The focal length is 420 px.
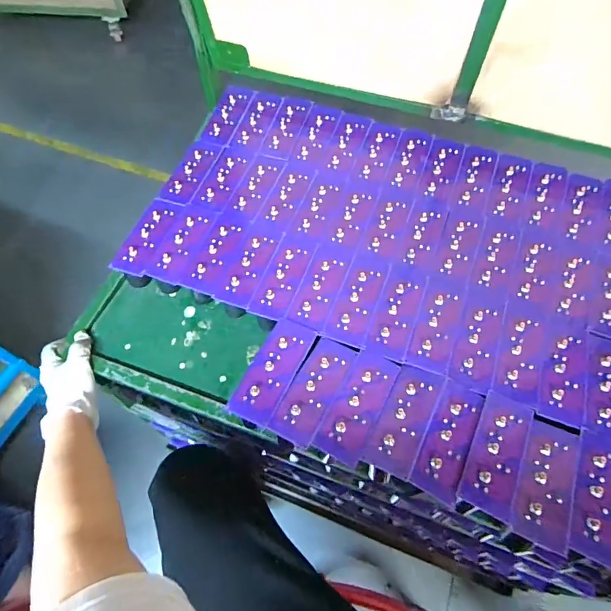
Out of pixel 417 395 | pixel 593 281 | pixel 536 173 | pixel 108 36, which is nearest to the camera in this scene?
pixel 417 395

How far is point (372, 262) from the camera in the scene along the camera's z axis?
603 millimetres

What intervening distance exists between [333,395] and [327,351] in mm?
59

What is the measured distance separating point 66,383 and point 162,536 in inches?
9.80

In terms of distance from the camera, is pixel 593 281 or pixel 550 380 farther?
pixel 593 281

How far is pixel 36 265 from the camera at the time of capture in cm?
173.8

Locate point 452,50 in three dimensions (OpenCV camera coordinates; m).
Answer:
(0.197, -0.342, 0.566)

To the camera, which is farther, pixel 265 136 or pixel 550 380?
pixel 265 136

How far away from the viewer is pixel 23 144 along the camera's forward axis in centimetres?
203.1

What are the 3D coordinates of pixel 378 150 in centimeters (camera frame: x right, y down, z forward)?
(12.1, -25.8, 70.3)

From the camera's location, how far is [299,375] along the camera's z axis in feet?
1.68

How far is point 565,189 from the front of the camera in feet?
2.18

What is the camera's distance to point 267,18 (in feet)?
2.08

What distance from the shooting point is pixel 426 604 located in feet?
3.48

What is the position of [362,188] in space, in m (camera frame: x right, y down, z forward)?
(0.090, -0.186, 0.672)

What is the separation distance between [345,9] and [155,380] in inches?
22.79

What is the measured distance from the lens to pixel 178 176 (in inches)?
26.73

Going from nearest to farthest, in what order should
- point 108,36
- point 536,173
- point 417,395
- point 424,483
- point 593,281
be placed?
1. point 424,483
2. point 417,395
3. point 593,281
4. point 536,173
5. point 108,36

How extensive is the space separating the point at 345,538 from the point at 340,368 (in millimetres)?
788

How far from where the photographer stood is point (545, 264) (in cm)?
60.7

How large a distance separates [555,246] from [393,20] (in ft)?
1.29

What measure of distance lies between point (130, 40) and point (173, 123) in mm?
459

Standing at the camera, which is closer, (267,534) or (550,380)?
(550,380)
